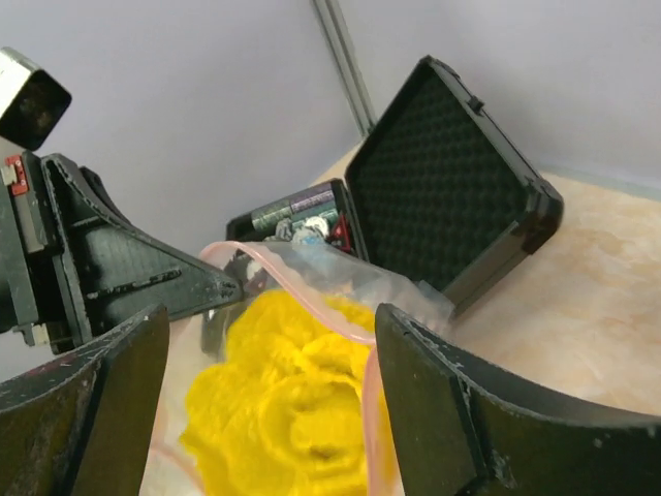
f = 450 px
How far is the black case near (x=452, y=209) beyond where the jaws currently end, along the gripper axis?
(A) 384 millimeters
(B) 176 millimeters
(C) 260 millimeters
(C) 260 millimeters

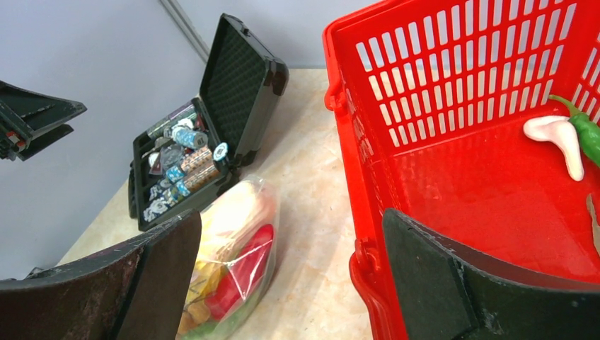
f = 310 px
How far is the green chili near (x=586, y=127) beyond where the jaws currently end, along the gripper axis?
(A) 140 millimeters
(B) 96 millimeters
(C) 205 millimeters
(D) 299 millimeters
(C) 205 millimeters

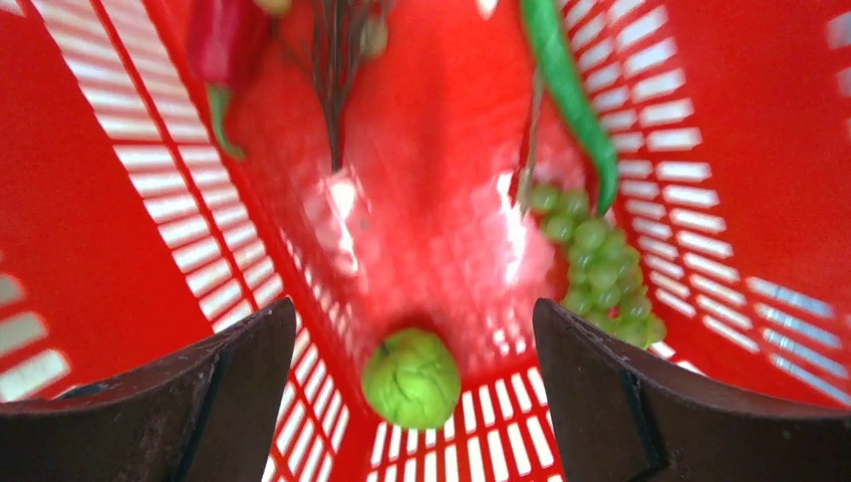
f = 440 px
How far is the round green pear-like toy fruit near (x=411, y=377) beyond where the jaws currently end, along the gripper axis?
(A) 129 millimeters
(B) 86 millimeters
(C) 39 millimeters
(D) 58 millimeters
(C) 39 millimeters

